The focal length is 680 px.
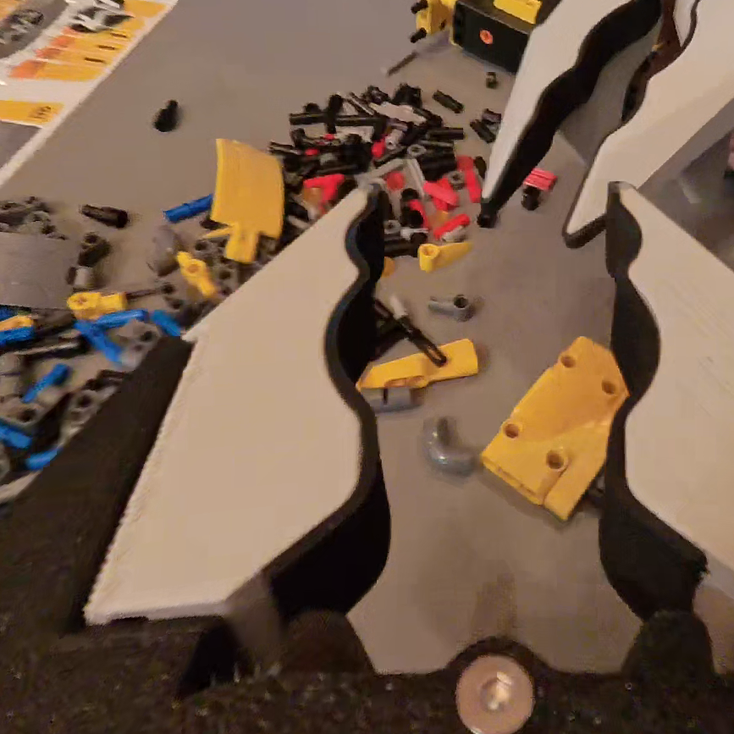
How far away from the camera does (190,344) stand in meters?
0.099

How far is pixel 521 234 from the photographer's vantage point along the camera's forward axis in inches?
10.32

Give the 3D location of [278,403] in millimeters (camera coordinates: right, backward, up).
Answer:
(-10, -88, -3)

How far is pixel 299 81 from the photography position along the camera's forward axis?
0.328 meters

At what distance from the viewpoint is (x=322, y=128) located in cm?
30.7

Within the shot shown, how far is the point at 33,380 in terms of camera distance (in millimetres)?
248

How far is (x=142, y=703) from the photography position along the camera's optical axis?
0.064 m

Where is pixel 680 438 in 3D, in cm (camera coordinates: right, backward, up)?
(3.6, -7.5, -0.8)

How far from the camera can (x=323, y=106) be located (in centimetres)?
31.7

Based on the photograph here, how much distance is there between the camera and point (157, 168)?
30.1 centimetres

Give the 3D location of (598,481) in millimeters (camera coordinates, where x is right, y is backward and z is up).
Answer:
(71, -204, -33)

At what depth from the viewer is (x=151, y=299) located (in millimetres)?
262
